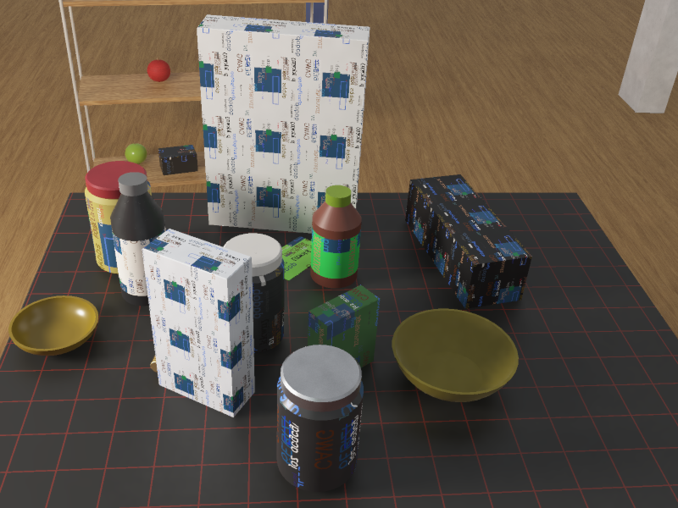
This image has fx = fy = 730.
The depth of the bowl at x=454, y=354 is 31.7 in.
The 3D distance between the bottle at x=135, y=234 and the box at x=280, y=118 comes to 9.2 in.
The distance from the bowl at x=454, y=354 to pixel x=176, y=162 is 73.7 in.
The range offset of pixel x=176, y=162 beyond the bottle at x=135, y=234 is 67.0 in.
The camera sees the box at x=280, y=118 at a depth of 35.5 in.
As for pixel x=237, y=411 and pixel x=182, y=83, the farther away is pixel x=182, y=83.
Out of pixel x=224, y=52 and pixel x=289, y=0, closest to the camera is pixel x=224, y=52.
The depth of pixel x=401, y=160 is 107.1 in.
